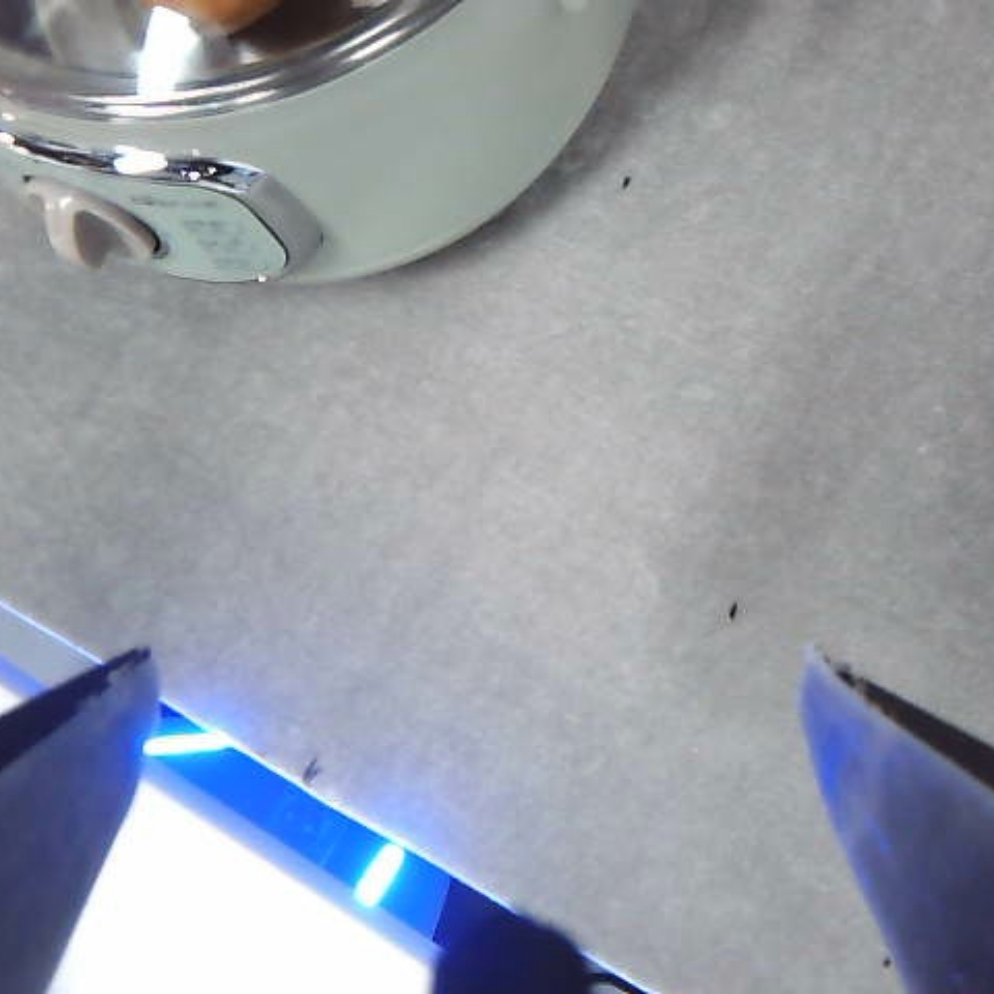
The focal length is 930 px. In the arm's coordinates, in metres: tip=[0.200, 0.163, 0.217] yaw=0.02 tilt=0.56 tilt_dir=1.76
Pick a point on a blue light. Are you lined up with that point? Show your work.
Blue light: pixel (373, 885)
Spot straight below the gripper: (554, 666)
Error right in the image ≈ -0.003 m
Error up in the image ≈ -0.015 m
Image right, in the arm's axes = (cos(yaw), sin(yaw)) = (cos(0.02), sin(0.02)) = (1.000, 0.020)
Image up, in the arm's axes = (-sin(yaw), cos(yaw)) = (-0.020, 1.000)
Move = error right * image right + error up * image up = -0.003 * (1.000, 0.020) + (-0.015) * (-0.020, 1.000) = (-0.003, -0.015) m
Goal = tip + move = (0.200, 0.163) + (-0.003, -0.015) = (0.197, 0.148) m
Length of the move = sqrt((-0.003)^2 + (-0.015)^2) = 0.015 m
Lined up (within 0.02 m)? 0.015 < 0.02, so yes
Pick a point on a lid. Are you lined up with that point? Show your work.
Lid: pixel (117, 81)
Spot straight below the gripper: (554, 666)
Error right in the image ≈ -0.104 m
Error up in the image ≈ 0.145 m
Image right, in the arm's axes = (cos(yaw), sin(yaw)) = (cos(0.02), sin(0.02)) = (1.000, 0.020)
Image up, in the arm's axes = (-sin(yaw), cos(yaw)) = (-0.020, 1.000)
Move = error right * image right + error up * image up = -0.104 * (1.000, 0.020) + 0.145 * (-0.020, 1.000) = (-0.107, 0.143) m
Goal = tip + move = (0.200, 0.163) + (-0.107, 0.143) = (0.093, 0.306) m
Length of the move = sqrt((-0.107)^2 + 0.143^2) = 0.179 m
Lined up (within 0.02 m)? 0.179 >= 0.02, so no
